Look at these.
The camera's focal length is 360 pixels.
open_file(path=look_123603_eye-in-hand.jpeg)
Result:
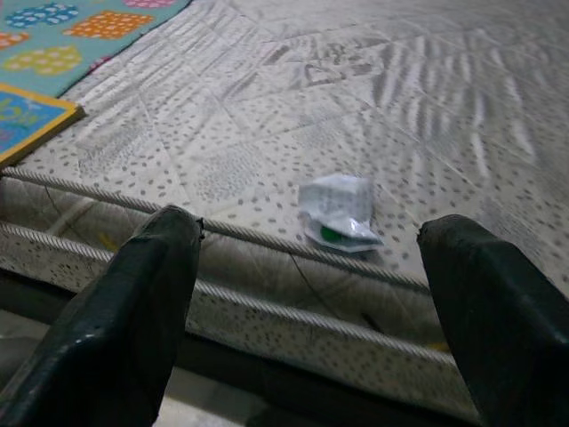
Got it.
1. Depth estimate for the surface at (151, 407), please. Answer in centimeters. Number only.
7.0
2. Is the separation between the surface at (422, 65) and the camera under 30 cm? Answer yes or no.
no
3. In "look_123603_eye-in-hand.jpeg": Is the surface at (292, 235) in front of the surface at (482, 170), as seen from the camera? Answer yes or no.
yes
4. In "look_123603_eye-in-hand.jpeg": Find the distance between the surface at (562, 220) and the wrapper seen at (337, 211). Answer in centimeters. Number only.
24.0
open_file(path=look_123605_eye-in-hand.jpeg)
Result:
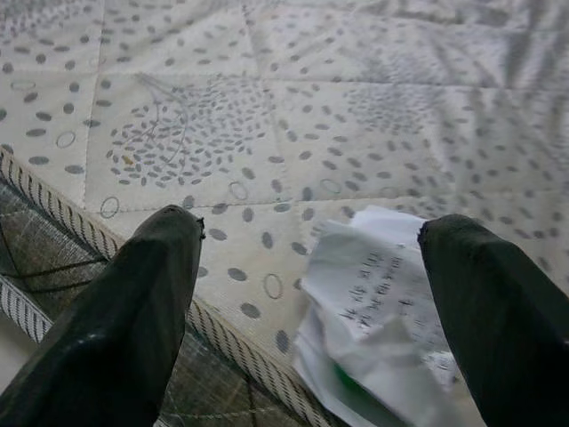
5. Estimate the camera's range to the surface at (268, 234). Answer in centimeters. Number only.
17.3
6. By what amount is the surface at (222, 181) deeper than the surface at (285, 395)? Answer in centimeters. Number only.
5.0
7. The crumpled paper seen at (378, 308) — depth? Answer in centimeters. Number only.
13.8
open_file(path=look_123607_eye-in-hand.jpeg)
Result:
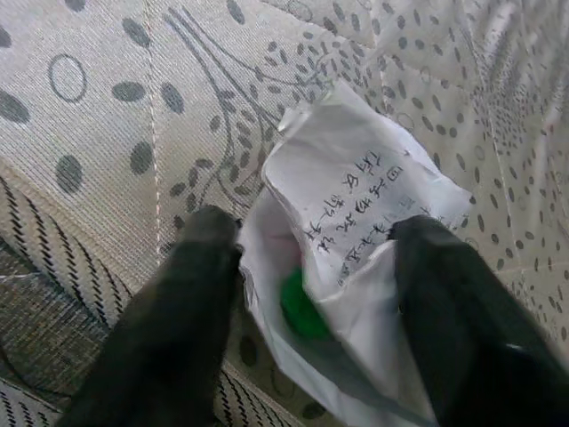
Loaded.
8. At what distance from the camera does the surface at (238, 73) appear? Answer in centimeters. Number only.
11.2
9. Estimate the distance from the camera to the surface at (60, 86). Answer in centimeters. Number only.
8.3
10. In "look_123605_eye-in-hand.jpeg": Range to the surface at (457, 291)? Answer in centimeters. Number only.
8.2
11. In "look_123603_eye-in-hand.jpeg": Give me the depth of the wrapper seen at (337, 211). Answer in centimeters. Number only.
35.0
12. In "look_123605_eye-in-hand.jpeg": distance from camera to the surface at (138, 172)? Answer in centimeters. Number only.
18.0
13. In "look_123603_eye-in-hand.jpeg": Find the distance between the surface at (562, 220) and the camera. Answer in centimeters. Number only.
37.4
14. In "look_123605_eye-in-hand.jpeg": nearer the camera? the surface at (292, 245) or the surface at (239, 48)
surface at (292, 245)
